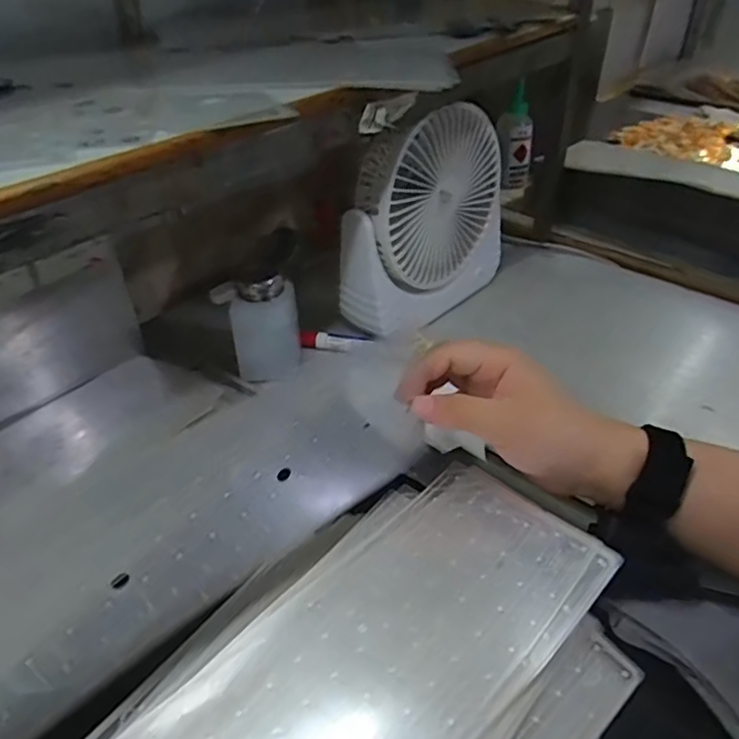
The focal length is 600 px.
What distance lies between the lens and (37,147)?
0.294 m

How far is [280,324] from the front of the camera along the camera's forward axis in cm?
53.4

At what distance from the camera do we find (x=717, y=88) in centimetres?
141.4

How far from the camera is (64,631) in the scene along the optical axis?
10.90 inches

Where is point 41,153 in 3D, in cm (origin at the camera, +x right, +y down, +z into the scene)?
(-15.7, -10.3, 28.6)

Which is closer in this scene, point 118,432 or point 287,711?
point 287,711

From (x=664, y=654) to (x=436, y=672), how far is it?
0.428 ft

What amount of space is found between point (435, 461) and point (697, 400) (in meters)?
0.242

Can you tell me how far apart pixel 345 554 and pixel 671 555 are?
0.643ft

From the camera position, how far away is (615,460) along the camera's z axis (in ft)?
1.120

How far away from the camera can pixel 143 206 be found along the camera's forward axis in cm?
31.5

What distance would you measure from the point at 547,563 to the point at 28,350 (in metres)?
0.409

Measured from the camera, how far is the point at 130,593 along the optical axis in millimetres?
291

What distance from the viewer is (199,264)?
729mm

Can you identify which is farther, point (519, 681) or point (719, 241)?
point (719, 241)

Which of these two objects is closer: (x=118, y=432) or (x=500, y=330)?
(x=118, y=432)

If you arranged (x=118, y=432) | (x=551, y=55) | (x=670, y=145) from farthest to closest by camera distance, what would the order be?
(x=670, y=145)
(x=551, y=55)
(x=118, y=432)

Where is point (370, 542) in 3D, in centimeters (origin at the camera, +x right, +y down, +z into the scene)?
(0.1, 10.8, 37.3)

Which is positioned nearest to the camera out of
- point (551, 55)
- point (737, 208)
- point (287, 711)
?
point (287, 711)

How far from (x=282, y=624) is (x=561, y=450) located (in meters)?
0.184

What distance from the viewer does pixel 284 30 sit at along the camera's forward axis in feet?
2.164

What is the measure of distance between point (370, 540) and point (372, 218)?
276 millimetres

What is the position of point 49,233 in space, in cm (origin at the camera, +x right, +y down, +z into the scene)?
(-14.8, -6.3, 27.8)
